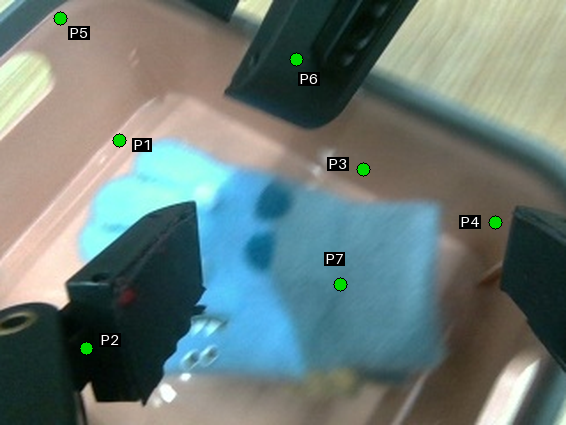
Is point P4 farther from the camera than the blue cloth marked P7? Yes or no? Yes.
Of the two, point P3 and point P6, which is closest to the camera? point P6
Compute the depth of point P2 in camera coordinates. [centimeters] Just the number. 6.8
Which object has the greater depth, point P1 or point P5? point P1
